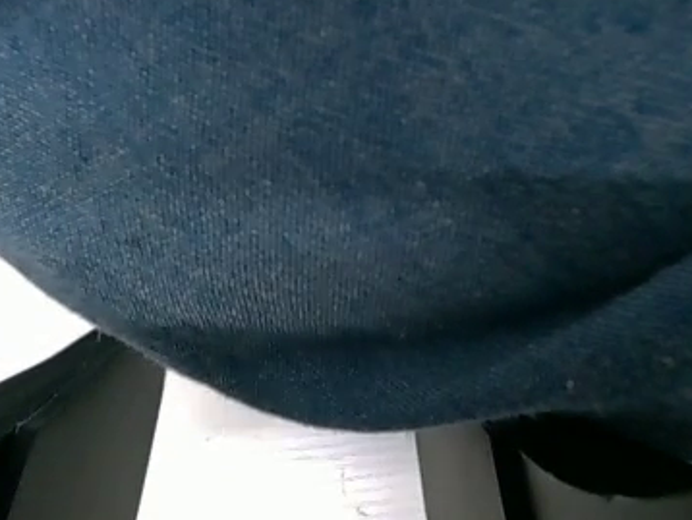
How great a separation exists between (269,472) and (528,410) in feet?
0.49

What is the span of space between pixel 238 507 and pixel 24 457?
0.16m

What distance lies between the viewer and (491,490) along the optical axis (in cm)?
8.3

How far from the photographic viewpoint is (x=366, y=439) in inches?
8.84

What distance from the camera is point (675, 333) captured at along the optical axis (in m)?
0.08

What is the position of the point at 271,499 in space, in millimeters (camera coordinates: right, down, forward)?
(-22, 71, 226)

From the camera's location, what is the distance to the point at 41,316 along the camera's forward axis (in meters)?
0.21

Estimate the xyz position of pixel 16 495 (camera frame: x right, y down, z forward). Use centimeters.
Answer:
(-3.4, 2.4, 7.8)

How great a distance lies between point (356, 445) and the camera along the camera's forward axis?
225 mm

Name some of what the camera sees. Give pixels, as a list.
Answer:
- blue cloth (314,60)

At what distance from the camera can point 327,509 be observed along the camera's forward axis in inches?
8.96

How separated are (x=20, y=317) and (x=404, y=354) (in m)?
0.16

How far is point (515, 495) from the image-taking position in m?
0.08

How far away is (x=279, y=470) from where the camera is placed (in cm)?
22.4
